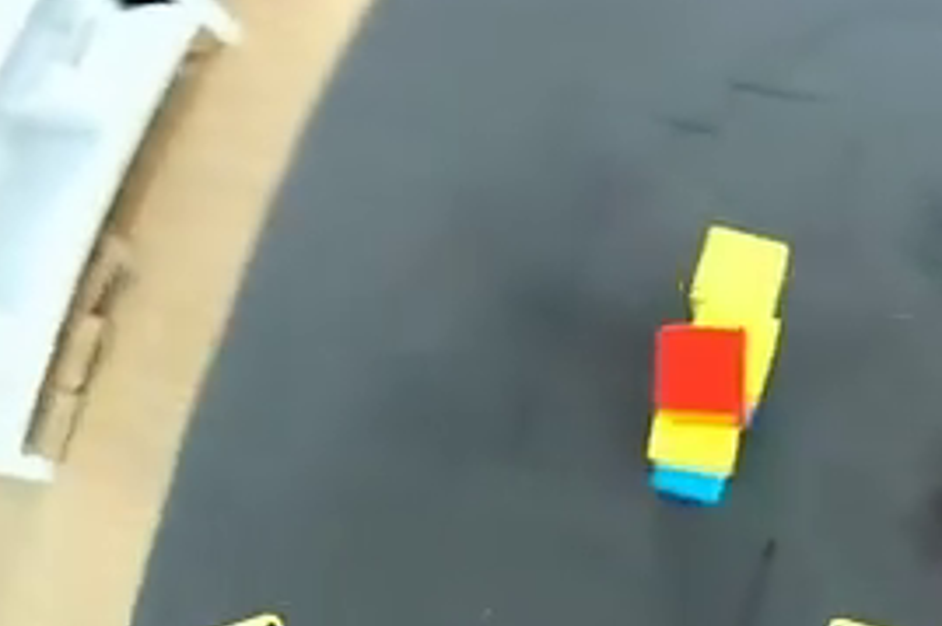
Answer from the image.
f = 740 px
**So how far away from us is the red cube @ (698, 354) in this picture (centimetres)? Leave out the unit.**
24.6

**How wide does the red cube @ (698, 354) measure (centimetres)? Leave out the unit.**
3.0

